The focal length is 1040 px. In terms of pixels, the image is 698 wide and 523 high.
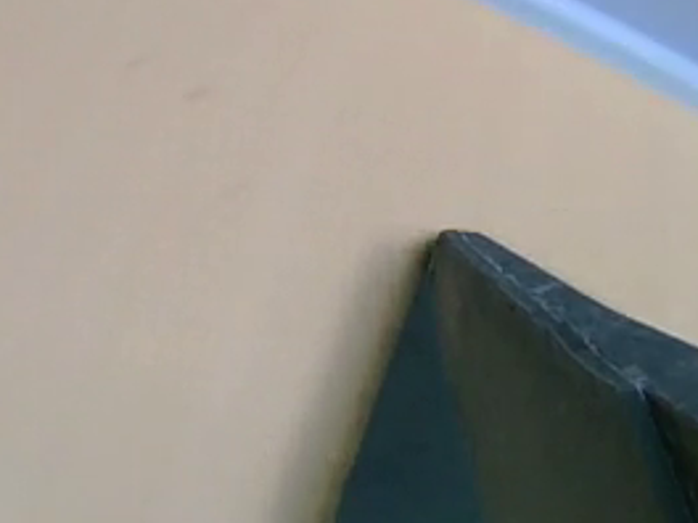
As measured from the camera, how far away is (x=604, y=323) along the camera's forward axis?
11.1cm

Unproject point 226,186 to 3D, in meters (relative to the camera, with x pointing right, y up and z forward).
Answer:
(-0.057, 0.034, 0.471)

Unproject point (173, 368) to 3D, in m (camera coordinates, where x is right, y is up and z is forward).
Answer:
(-0.071, -0.043, 0.417)

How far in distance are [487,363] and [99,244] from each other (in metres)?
0.320

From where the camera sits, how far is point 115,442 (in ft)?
1.285

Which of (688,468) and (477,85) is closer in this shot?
(688,468)

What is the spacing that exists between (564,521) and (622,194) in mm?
488

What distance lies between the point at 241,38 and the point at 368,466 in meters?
0.224

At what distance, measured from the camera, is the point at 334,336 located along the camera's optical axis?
456mm

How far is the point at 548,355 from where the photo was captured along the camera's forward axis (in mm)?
111

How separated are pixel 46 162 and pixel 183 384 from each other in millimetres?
115

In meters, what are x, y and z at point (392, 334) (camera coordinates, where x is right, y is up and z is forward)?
(0.018, -0.031, 0.469)

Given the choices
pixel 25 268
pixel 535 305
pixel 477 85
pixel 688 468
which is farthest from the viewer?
pixel 477 85

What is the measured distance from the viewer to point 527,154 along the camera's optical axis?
1.847ft

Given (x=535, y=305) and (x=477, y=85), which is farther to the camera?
(x=477, y=85)

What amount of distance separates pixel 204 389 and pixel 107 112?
138 mm

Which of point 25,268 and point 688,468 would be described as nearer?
point 688,468

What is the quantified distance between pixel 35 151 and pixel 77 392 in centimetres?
11.2

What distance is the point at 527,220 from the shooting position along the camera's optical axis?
1.768 ft

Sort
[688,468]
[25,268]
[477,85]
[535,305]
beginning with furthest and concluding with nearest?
[477,85], [25,268], [535,305], [688,468]

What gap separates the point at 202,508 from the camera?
0.394m

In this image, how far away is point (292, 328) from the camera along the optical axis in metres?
0.450

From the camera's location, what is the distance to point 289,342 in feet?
1.461
